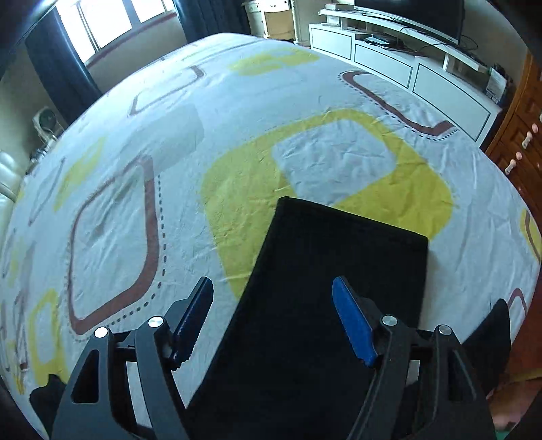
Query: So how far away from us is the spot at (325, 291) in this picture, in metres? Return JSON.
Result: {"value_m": 0.151}
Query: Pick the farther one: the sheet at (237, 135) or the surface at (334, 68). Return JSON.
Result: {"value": "surface at (334, 68)"}
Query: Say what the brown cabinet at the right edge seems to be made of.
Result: It seems to be made of wood.
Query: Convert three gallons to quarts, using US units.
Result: 12 quarts
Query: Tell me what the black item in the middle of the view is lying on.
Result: The black cloth is lying on the patterned bed.
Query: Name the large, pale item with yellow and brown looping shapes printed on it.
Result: a bed sheet
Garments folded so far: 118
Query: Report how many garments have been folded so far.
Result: So far, 118 garments have been folded.
